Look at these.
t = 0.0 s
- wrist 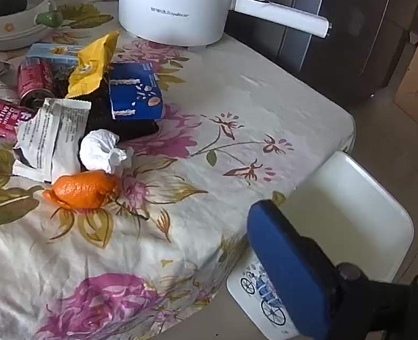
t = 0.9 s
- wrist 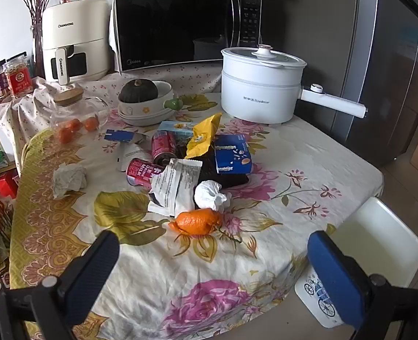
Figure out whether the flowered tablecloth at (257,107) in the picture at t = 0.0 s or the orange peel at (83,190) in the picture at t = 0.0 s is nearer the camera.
orange peel

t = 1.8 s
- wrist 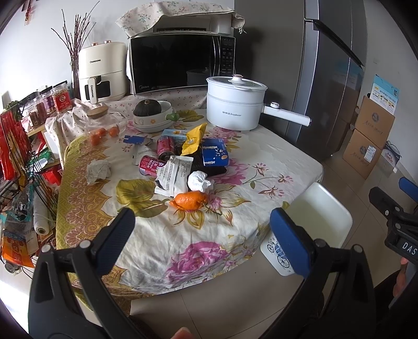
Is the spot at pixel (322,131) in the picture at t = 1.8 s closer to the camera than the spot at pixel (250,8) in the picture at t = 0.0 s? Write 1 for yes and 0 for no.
0

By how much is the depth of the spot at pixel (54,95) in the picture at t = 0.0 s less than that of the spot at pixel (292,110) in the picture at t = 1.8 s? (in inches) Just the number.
9.3

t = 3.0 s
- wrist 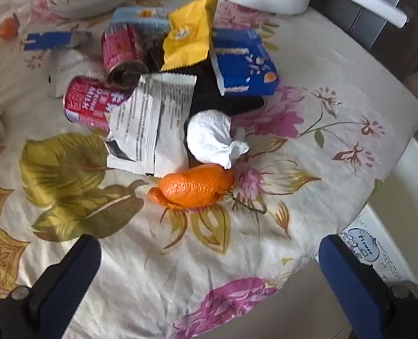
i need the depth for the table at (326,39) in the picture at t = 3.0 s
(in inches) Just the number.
15.5

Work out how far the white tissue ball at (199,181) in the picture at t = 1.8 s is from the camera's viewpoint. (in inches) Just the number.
12.8

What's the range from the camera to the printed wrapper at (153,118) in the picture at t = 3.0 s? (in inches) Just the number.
8.4

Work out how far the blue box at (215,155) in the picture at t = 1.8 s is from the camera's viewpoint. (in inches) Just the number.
14.4

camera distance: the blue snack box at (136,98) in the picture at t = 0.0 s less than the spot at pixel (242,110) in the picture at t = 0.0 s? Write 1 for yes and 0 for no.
1

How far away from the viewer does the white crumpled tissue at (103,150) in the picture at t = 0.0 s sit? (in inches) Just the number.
12.2

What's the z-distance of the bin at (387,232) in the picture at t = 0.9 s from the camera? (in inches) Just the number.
15.9

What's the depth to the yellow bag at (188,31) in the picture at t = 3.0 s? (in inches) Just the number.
10.7

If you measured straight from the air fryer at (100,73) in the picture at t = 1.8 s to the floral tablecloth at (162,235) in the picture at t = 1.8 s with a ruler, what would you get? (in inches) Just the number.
26.7

